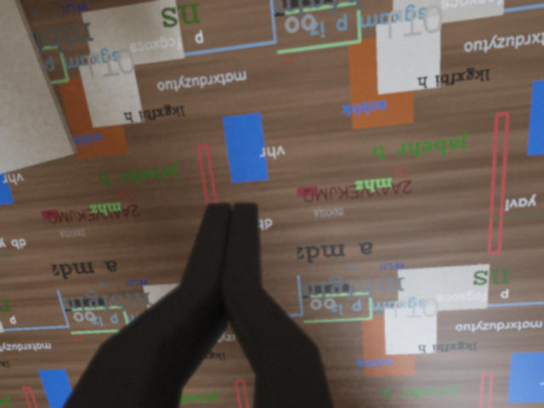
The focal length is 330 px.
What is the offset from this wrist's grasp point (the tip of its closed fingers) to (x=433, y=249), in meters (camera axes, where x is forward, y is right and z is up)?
(0.084, 0.103, -0.018)

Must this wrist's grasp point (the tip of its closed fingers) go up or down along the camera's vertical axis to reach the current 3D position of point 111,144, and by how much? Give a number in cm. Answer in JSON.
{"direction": "up", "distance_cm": 4.2}

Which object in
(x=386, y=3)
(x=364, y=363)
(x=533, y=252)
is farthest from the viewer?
(x=364, y=363)

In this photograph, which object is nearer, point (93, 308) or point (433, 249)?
point (433, 249)

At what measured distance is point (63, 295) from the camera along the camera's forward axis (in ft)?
0.71

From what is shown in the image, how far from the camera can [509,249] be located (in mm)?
185

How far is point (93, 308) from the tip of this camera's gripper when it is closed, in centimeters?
16.4

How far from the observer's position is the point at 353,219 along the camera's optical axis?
18.8cm

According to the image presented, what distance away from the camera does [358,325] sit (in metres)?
0.20

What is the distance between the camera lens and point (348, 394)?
0.715ft

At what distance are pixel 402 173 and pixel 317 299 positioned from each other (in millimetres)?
88

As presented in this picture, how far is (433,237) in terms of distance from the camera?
187 millimetres

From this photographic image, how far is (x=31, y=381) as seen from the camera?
0.776 feet

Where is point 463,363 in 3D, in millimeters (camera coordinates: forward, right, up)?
(205, 118, -98)

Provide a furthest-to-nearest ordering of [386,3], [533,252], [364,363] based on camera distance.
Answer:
[364,363], [533,252], [386,3]

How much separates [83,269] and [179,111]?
4.63 inches

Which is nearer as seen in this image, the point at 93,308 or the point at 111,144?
the point at 111,144

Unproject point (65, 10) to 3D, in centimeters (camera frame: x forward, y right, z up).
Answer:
(17.2, -10.7, 10.0)

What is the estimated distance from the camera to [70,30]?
17.4 cm

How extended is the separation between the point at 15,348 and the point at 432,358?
0.28 meters

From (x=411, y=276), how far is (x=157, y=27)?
7.62 inches

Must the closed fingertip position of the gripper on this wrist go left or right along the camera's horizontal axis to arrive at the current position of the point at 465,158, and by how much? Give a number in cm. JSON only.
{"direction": "right", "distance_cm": 11.2}

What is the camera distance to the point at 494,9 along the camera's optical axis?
157 mm

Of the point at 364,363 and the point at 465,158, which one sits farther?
the point at 364,363

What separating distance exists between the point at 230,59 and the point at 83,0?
80 mm

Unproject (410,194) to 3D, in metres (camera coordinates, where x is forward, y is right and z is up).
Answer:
(0.182, 0.076, 0.005)

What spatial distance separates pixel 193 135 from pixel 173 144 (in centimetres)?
1.3
